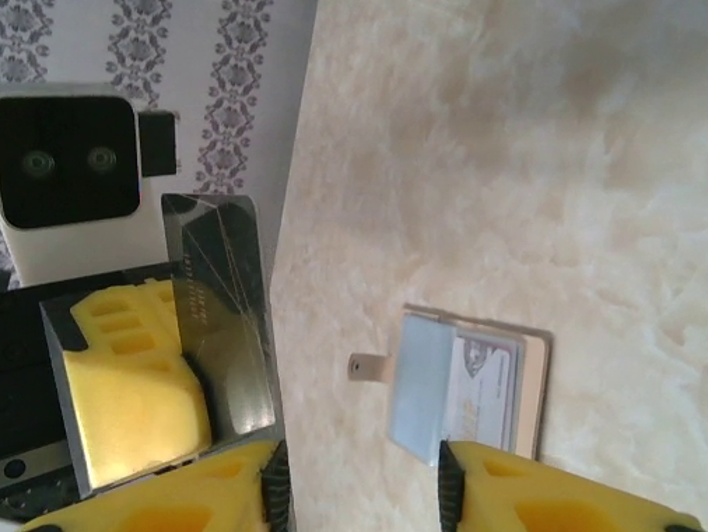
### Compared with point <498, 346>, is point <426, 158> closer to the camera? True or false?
false

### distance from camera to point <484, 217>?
Somewhere near 0.360 m.

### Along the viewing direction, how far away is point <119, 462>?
It's about 0.125 m away.

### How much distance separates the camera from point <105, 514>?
It's 0.068 m away.

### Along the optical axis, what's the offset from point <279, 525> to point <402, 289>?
0.354 m more distance.

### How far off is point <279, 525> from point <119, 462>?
The distance is about 0.053 m.

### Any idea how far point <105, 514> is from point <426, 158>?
My estimate is 0.391 m.

